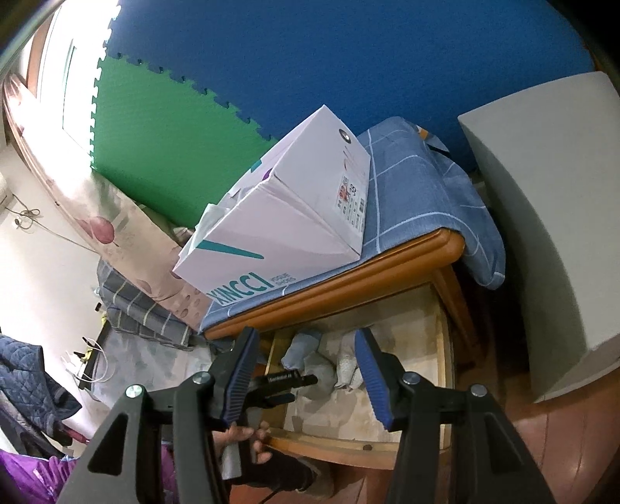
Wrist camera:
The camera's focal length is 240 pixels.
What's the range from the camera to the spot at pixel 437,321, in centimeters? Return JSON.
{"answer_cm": 27.6}
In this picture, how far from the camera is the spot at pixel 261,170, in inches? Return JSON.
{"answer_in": 16.5}
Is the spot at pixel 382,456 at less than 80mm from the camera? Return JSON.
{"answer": false}
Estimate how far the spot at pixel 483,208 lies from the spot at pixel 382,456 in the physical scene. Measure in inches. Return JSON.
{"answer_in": 13.8}
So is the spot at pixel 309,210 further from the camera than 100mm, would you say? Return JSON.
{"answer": true}
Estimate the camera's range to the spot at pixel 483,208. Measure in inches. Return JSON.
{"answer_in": 10.9}
